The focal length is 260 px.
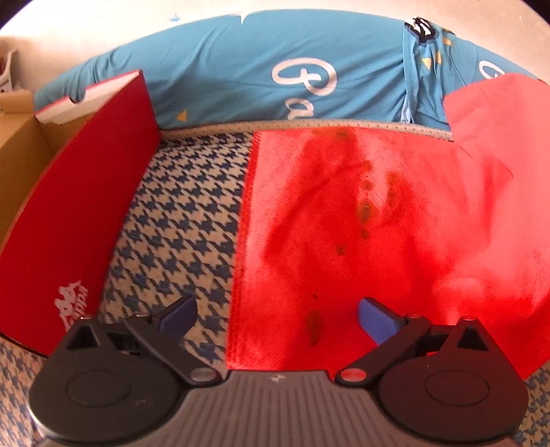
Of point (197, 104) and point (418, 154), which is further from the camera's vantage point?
point (197, 104)

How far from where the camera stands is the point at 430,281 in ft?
0.532

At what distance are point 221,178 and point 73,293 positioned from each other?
191 mm

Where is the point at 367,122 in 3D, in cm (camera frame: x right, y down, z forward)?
(12.0, -15.3, 29.8)

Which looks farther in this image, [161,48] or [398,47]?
[161,48]

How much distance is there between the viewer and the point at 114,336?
7.7 centimetres

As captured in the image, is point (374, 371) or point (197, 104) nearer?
point (374, 371)

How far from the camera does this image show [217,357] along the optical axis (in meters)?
0.163

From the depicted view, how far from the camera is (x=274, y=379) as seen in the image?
0.061 m

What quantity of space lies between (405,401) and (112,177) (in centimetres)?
28.1

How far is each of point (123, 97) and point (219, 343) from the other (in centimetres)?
27.1

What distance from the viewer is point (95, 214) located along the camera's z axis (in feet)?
0.620

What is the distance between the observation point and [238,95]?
305 millimetres

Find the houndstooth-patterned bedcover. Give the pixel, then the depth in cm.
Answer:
(186, 219), 23.9 cm

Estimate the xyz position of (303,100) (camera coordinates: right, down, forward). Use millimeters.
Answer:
(37, -185, 305)

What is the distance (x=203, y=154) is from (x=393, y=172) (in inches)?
9.19

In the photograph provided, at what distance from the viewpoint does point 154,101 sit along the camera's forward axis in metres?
0.306

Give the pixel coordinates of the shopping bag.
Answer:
(344, 219)

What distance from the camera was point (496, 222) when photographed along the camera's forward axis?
0.165m
